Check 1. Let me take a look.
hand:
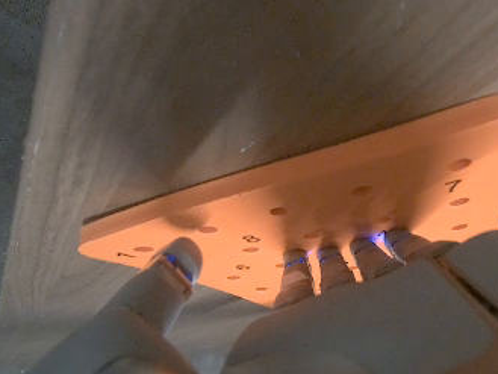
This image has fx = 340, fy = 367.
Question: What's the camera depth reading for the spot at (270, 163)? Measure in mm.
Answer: about 104 millimetres

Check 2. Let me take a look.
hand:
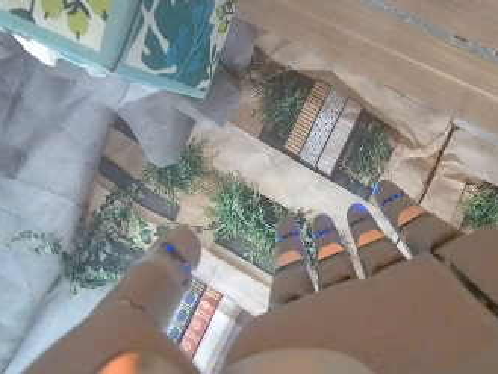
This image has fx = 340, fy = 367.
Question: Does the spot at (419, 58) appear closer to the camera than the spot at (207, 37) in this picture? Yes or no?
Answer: no

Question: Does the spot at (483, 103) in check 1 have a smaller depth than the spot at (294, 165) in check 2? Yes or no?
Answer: yes

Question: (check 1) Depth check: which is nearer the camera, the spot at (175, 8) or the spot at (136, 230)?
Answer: the spot at (175, 8)

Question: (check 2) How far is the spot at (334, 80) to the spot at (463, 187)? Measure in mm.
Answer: about 258 millimetres

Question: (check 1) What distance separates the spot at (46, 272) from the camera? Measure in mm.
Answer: about 197 millimetres

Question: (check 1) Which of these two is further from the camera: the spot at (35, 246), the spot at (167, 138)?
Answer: the spot at (35, 246)

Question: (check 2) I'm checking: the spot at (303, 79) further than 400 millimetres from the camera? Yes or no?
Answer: yes

